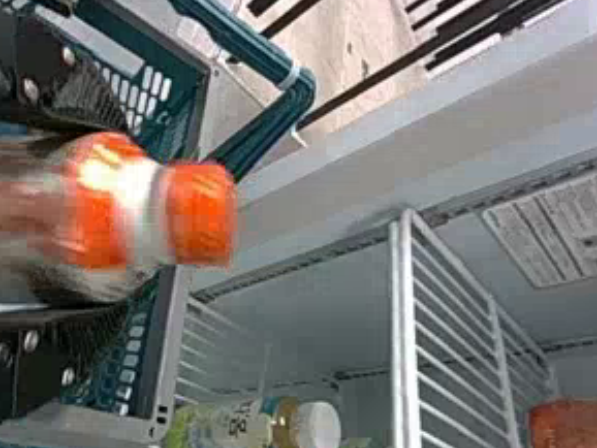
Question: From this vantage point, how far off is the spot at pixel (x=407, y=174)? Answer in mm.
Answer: ~328 millimetres

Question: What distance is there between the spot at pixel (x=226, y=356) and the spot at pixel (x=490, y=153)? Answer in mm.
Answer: ~406 millimetres

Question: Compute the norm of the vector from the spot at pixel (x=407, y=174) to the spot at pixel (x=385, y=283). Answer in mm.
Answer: ~156 millimetres

